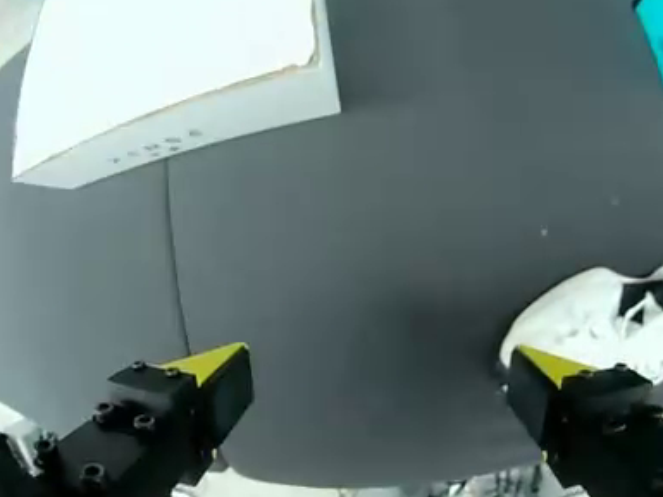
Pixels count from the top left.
<question>Estimate the distance from the camera to pixel (x=508, y=203). Roughly is fine.</question>
<answer>303 mm</answer>
<question>Depth of pixel (x=538, y=404) from the viewer? Roughly is fine.</question>
<answer>74 mm</answer>
<question>Tell me the distance from the viewpoint to pixel (x=254, y=349). Roughly is fine.</question>
<answer>353 mm</answer>
<question>Let me know the depth of pixel (x=486, y=270). Roughly is fine.</question>
<answer>310 mm</answer>
<question>What distance separates pixel (x=329, y=276) from the camera? Roughly is fine.</question>
<answer>335 mm</answer>
<question>Which of these is closer to the viewer: pixel (x=512, y=490) or pixel (x=200, y=301)?</question>
<answer>pixel (x=200, y=301)</answer>
<question>how far between pixel (x=200, y=301) and pixel (x=329, y=276)
Roughly is fine.</question>
<answer>141 mm</answer>
<question>Pixel (x=512, y=490) to pixel (x=508, y=203), how far? Roughly is fine.</question>
<answer>1058 mm</answer>
